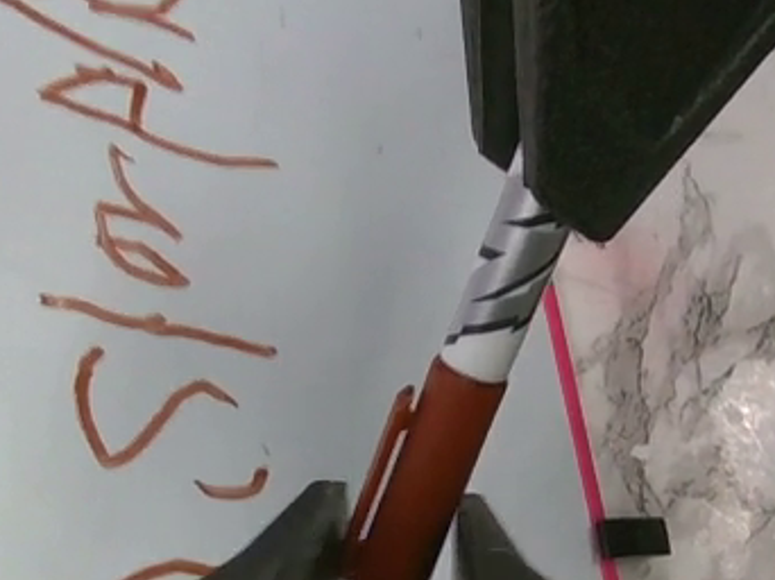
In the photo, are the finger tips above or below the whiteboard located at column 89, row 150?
The finger tips appear below the whiteboard located at column 89, row 150 in the photo.

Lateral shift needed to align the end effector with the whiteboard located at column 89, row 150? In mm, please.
Roughly 88 millimeters left.

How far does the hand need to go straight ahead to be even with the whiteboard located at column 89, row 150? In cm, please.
Estimated 13.0 centimeters.

